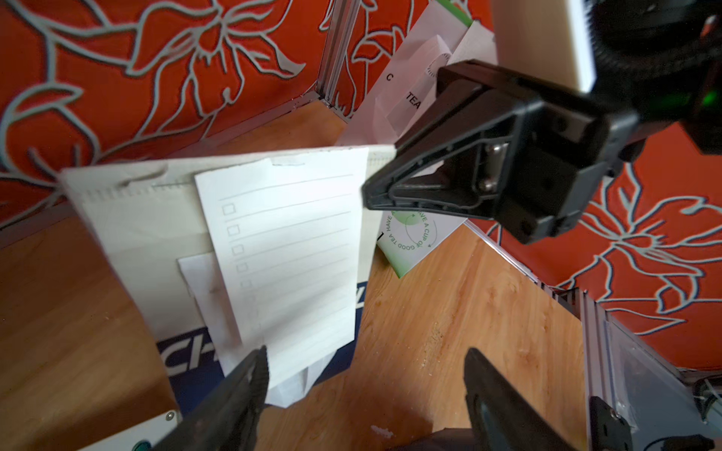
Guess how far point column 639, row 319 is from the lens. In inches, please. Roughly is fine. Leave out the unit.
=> 21
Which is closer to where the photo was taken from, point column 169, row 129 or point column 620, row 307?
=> point column 169, row 129
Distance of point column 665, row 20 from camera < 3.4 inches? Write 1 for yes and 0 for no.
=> 0
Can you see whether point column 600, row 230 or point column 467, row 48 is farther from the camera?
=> point column 600, row 230
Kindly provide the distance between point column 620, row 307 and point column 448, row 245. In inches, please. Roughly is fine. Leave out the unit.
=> 17
